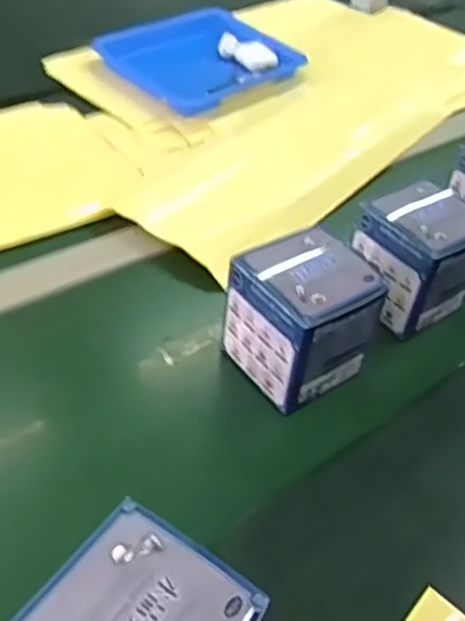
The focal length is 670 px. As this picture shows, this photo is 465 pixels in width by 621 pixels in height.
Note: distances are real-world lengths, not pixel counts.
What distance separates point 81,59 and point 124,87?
0.059 meters

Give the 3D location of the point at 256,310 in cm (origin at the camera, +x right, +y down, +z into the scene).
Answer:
(1.7, 0.0, 45.2)

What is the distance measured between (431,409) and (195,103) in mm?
466

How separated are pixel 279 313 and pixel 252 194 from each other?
0.492m

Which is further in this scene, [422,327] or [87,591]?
[422,327]

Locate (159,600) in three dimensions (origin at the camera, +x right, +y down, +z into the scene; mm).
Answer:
(-30, 120, 280)

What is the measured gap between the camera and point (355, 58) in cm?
100.9

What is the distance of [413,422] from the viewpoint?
474mm

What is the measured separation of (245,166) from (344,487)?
51.3 centimetres

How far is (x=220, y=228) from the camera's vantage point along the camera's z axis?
0.905 metres

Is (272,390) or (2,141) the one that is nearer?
(272,390)

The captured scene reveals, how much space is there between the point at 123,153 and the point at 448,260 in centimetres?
38.0

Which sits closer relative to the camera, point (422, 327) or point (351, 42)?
point (422, 327)

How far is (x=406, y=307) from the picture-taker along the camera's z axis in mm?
523

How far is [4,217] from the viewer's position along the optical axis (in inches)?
28.82

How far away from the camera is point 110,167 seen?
0.724 m

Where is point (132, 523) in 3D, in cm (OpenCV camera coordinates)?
(-4.4, 9.4, 30.3)

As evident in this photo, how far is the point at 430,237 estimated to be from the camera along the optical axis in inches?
19.41

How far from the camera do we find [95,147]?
0.727 meters

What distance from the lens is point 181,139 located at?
733 mm

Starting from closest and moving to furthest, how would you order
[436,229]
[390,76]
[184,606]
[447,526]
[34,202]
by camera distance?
[184,606], [447,526], [436,229], [34,202], [390,76]

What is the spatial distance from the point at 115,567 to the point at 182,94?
2.053 feet

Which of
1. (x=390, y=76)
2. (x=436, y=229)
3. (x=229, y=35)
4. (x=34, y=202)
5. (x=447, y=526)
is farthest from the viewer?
(x=390, y=76)
